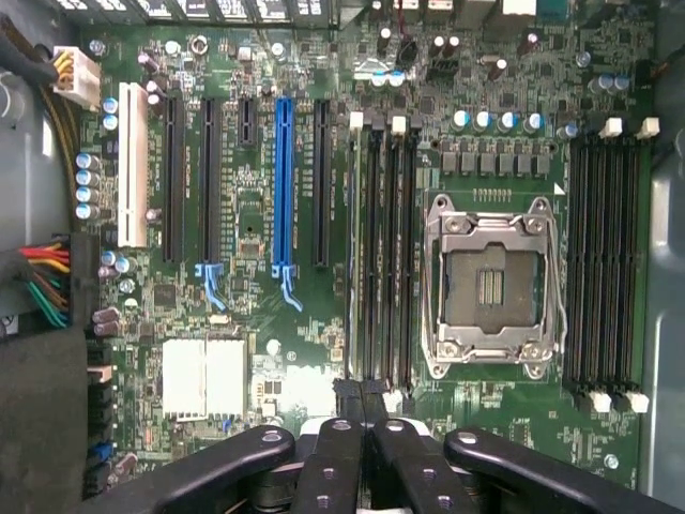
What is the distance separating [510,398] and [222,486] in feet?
0.642

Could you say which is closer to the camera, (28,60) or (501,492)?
(501,492)

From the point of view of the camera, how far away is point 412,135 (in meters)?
0.218

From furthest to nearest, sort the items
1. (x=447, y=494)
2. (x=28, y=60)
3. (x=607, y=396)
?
(x=607, y=396), (x=28, y=60), (x=447, y=494)

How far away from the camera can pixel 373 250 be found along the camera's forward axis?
0.233m

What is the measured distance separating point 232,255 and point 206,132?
6.8 cm

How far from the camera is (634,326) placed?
23.5 centimetres

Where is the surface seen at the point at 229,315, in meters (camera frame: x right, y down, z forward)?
(-0.062, 0.030, 0.235)

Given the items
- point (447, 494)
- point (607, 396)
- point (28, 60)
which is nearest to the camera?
point (447, 494)

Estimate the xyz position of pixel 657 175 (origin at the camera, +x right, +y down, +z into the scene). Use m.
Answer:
(0.177, -0.049, 0.233)

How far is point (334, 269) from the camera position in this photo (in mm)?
234

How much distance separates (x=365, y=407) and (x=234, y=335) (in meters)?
0.124

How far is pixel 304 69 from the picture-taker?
0.232 meters

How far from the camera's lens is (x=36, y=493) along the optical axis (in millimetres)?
178

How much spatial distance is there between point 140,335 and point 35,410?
0.206 feet

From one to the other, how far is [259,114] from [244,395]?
0.156m

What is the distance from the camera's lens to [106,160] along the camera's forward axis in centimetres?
23.0

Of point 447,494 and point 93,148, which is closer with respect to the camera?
point 447,494

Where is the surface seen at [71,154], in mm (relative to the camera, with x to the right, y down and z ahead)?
(-147, -58, 226)

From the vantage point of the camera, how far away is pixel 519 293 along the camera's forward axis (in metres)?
0.233

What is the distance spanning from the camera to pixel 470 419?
0.238 m

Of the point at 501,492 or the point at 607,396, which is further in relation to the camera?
the point at 607,396

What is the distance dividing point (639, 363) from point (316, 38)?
0.844 feet
